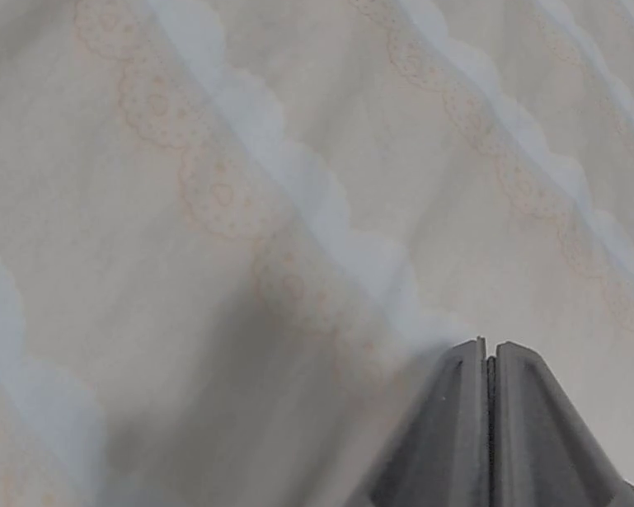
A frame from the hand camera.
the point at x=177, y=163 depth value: 108 millimeters.
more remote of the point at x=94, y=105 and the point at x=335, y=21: The point at x=335, y=21.
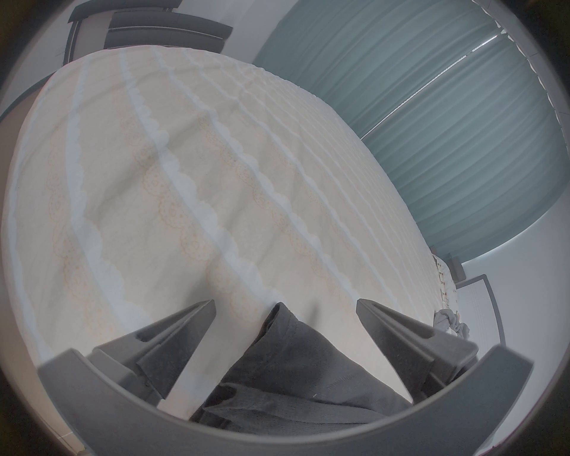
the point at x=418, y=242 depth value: 671 millimeters.
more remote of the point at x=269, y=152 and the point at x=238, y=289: The point at x=269, y=152.
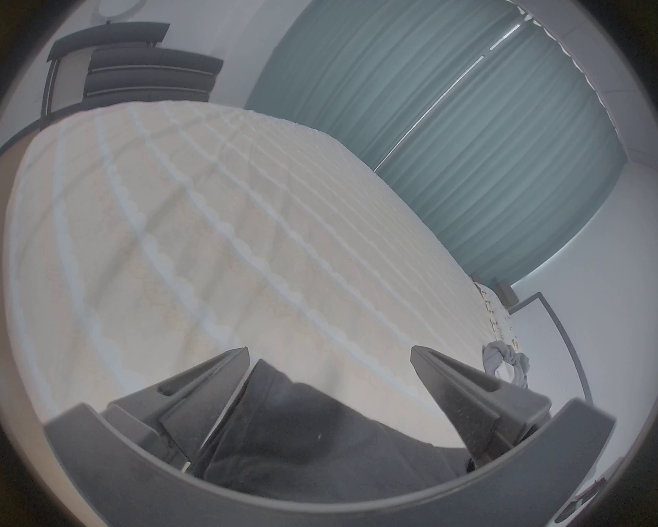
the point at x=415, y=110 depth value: 1013 millimeters.
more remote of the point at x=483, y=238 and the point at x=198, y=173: The point at x=483, y=238.
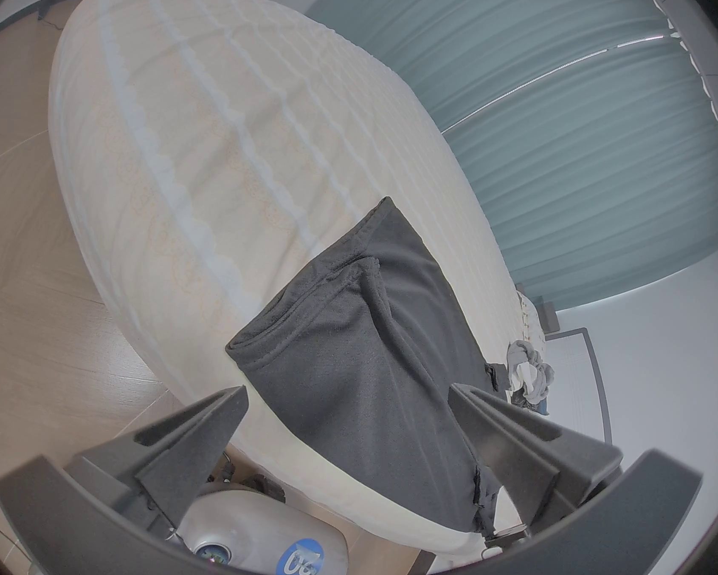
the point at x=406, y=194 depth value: 350 millimeters.
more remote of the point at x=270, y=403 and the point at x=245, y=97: The point at x=245, y=97.
